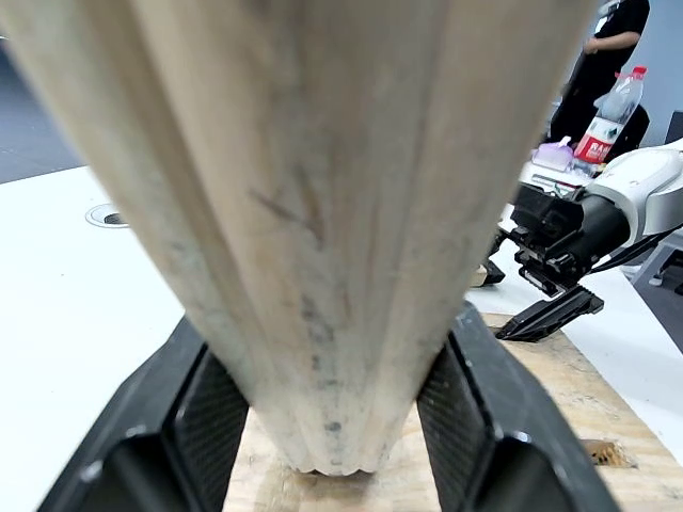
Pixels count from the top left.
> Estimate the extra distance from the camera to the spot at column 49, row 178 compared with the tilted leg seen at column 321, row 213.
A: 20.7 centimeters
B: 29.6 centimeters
B
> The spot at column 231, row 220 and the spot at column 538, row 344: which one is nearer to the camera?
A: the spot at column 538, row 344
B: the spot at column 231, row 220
B
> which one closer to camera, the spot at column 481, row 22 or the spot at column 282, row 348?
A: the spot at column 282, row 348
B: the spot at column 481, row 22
B
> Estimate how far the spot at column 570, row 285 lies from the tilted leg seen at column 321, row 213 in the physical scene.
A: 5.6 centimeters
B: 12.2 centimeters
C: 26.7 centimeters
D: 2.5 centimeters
C
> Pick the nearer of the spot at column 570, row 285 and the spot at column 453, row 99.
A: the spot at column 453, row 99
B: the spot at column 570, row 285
A
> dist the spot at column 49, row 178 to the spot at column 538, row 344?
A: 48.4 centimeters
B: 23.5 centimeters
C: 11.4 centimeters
A
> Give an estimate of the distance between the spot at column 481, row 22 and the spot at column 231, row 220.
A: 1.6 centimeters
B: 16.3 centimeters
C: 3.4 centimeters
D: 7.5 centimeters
C
